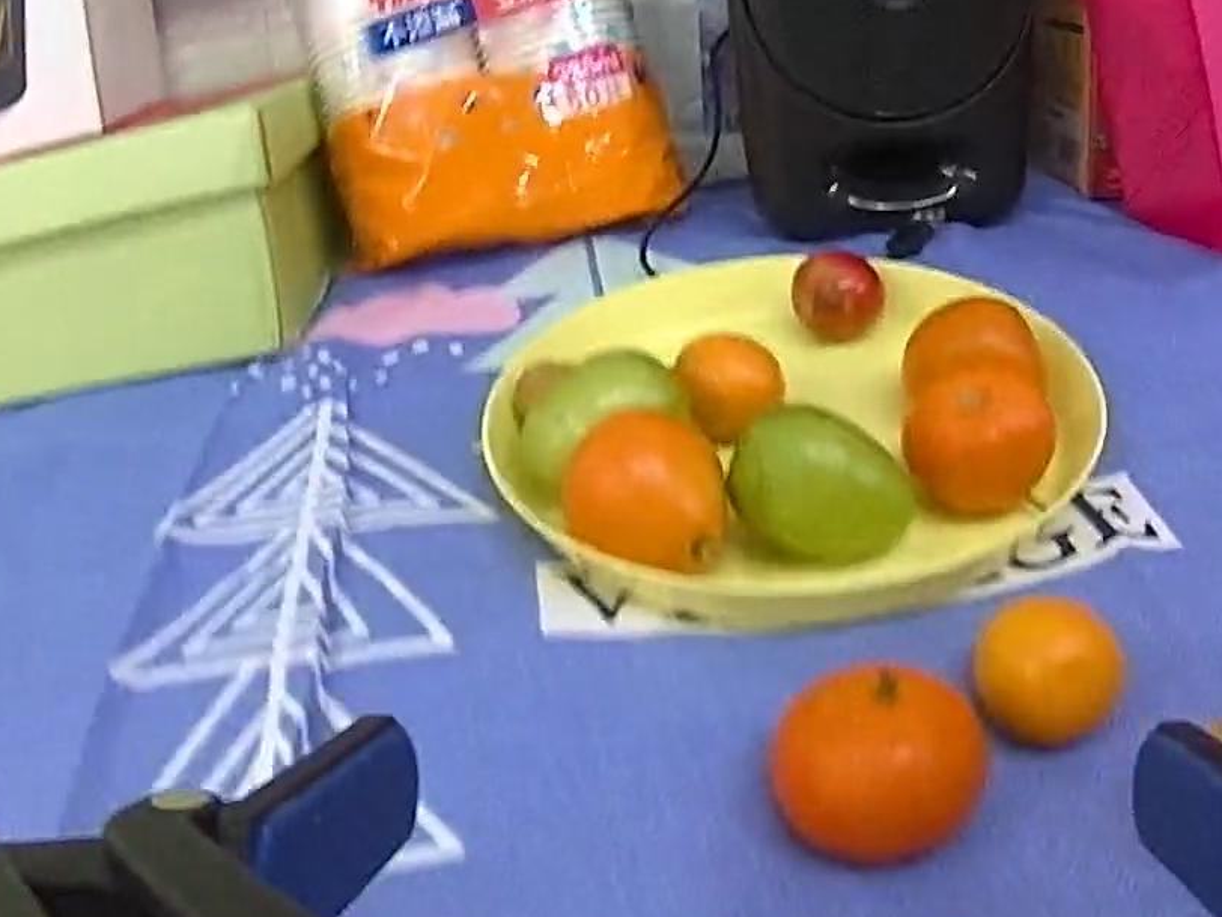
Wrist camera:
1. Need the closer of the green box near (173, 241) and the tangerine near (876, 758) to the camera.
tangerine
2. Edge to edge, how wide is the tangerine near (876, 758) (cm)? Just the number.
4
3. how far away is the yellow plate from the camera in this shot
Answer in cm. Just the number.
40
